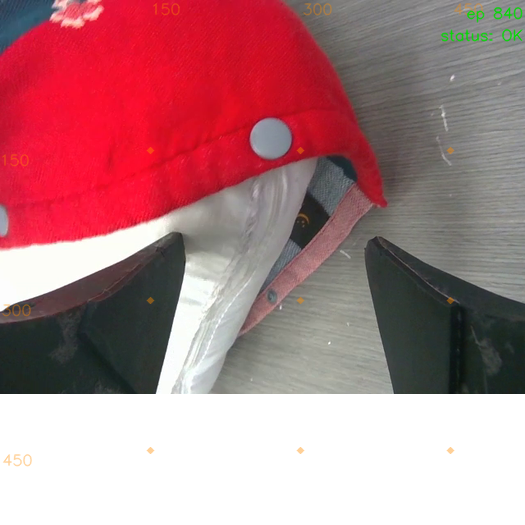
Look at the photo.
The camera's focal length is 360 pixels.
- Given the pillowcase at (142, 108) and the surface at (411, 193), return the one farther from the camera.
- The surface at (411, 193).
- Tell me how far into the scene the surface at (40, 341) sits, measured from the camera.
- Around 6.2 cm.
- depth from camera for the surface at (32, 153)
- Around 13.8 cm.
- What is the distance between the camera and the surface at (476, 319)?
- Around 6.4 cm.
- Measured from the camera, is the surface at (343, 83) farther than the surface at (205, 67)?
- Yes.
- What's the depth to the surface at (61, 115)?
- Around 13.1 cm.
